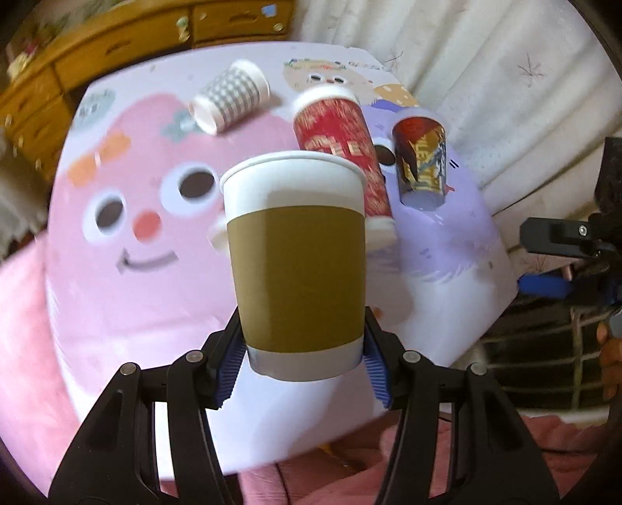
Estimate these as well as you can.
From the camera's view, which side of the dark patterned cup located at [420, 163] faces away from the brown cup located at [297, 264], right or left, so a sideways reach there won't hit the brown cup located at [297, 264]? Right
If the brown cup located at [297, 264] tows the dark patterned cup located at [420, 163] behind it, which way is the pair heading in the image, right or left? Left
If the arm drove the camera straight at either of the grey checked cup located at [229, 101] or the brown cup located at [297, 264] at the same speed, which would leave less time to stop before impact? The brown cup
